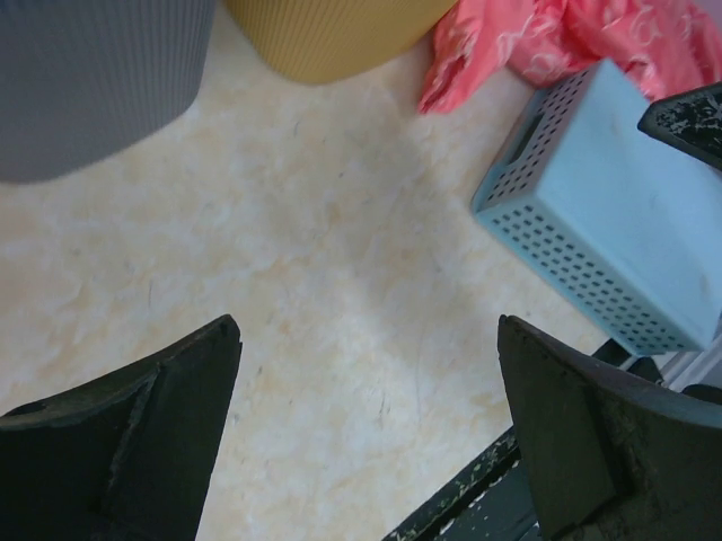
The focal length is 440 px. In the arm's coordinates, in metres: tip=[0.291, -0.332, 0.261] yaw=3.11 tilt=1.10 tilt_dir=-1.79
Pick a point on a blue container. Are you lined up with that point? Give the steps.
Blue container: at (605, 209)
Where the gripper would land if lowered straight down: (271, 346)
Error right in the picture ≈ 0.297 m
Error up in the picture ≈ 0.130 m
Picture right, in the arm's axes = (cos(yaw), sin(yaw)) = (cos(3.11), sin(3.11)) = (-1.000, 0.032)
Picture up, in the arm's axes = (-sin(yaw), cos(yaw)) = (-0.032, -1.000)
Move = error right × picture right + error up × picture up = 0.297 × (-1.000, 0.032) + 0.130 × (-0.032, -1.000) = (-0.301, -0.120) m
Goal = tip + move = (0.291, -0.332) + (-0.301, -0.120) = (-0.010, -0.452) m
Distance to move = √((-0.301)² + (-0.120)²) = 0.324 m
Lined up (within 0.02 m)? 0.324 ≥ 0.02, so no
